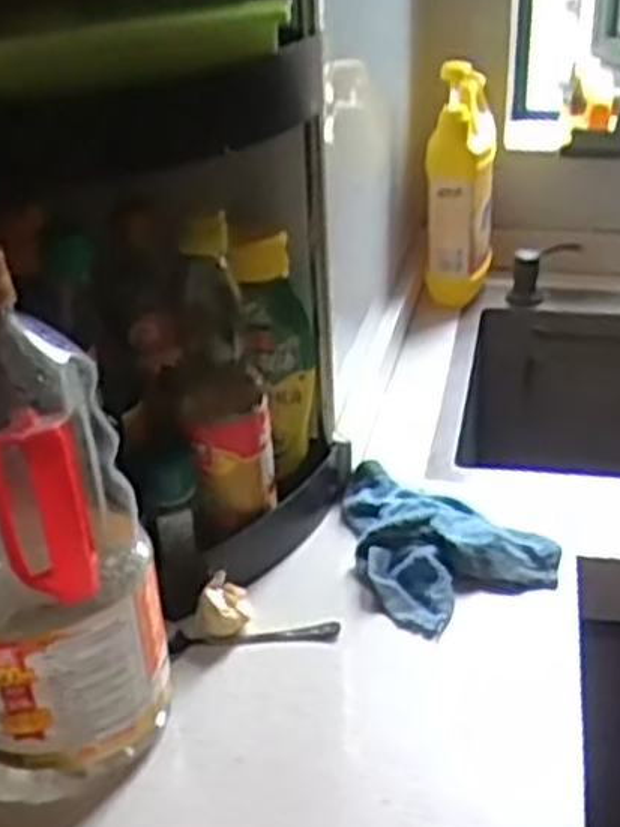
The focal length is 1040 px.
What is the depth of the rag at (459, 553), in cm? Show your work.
Edge pixels: (344, 491), (556, 586)
Actual size ≈ 17.2 cm
Size in the image = √((556 − 344)² + (586 − 491)²) = 232 px
Distance from the camera = focal length × actual size / size in the image = 1040 × 17.2 / 232 = 77.1 cm
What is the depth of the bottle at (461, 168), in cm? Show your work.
Edge pixels: (458, 58), (458, 309)
Actual size ≈ 26.6 cm
Size in the image = 309 − 58 = 251 px
Distance from the camera = focal length × actual size / size in the image = 1040 × 26.6 / 251 = 110.2 cm
